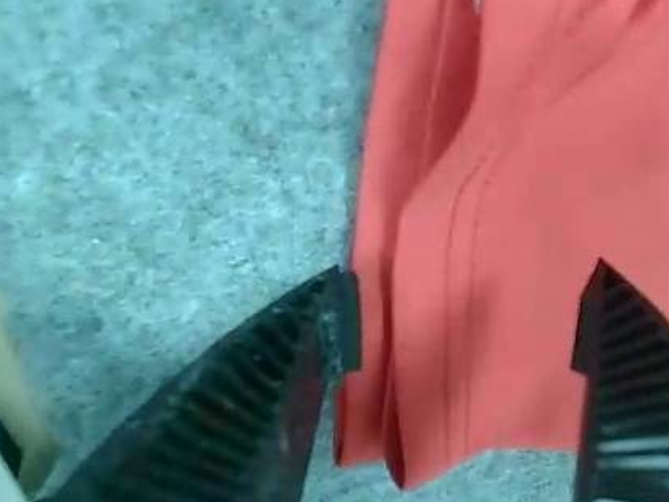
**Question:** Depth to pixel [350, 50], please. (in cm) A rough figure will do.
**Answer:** Around 12 cm.

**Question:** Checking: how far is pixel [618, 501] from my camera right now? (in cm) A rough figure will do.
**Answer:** Maybe 8 cm.

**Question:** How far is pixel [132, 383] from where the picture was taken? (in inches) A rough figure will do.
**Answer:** Roughly 6 in from the viewpoint.

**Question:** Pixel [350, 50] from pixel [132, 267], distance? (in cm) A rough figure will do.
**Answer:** I'd say 5 cm.

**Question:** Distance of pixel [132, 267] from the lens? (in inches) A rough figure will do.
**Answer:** Close to 5 in.

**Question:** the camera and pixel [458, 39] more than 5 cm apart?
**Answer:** Yes

